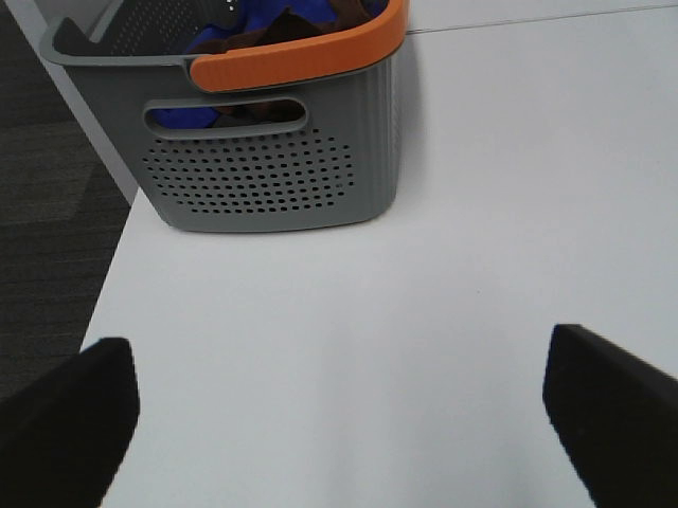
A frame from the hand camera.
What distance along the pointing axis separates the jaws from the grey basket at (321, 169) (cm)?

31.1 cm along the approach axis.

Compute the lateral displacement of the grey basket at (321, 169) from the center of the fingertips. (Unit: cm)

Estimate: 0.8 cm to the left.

